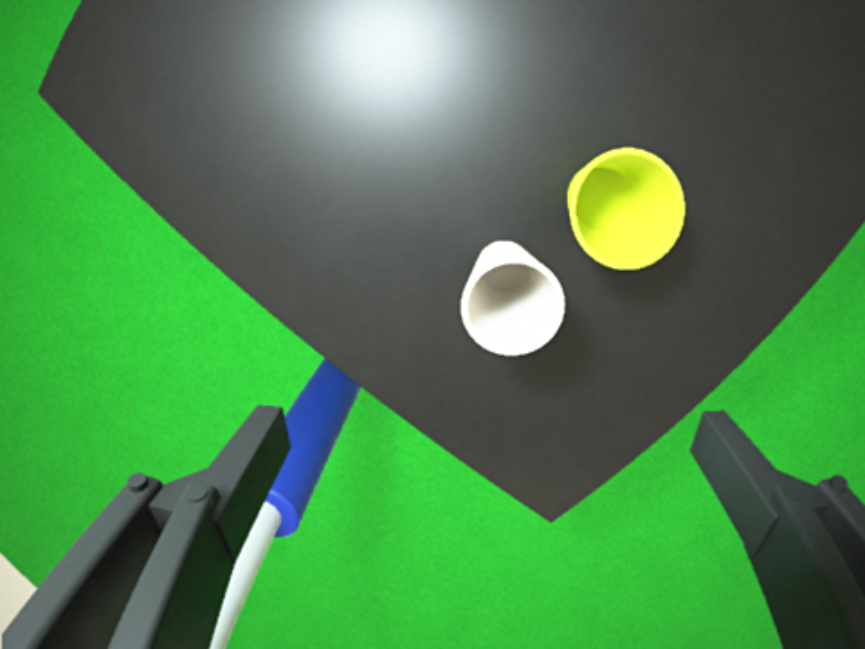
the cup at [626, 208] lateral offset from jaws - right 131 millimeters
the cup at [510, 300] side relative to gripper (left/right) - right
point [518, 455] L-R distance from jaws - right 52 millimeters
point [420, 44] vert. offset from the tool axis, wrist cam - up 149 millimeters
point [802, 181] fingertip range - 440 millimeters
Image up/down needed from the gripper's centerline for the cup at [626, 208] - up
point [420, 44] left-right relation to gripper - left
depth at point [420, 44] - 327 millimeters
